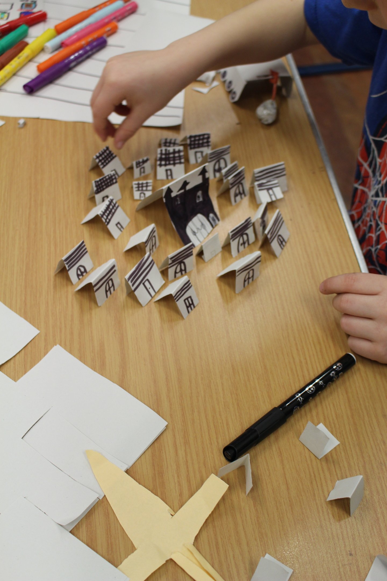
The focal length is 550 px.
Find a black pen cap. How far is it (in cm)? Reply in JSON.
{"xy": [254, 434], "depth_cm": 41.2}
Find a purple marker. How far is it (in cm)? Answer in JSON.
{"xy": [64, 66], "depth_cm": 62.4}
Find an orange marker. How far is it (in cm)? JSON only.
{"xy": [77, 46], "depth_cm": 64.0}
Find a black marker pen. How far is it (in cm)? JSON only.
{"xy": [286, 409], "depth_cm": 42.5}
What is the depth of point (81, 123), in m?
0.596
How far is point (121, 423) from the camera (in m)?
0.416
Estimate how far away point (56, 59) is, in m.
0.624
